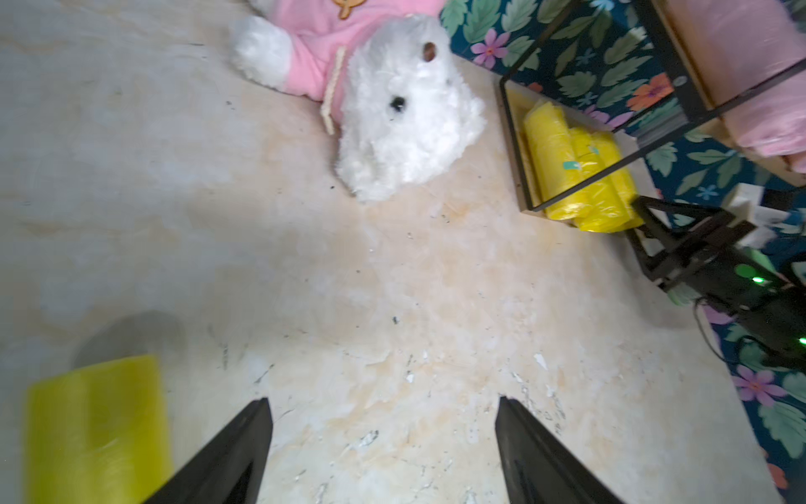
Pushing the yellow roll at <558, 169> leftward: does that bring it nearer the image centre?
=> Yes
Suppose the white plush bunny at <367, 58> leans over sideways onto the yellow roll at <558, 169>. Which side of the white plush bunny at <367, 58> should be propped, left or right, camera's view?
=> Right
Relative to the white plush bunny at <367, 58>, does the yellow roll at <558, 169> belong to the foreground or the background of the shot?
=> The background
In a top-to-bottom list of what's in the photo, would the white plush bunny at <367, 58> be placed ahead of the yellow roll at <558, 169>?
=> Yes
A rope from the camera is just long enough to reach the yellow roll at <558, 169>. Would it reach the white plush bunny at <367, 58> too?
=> Yes
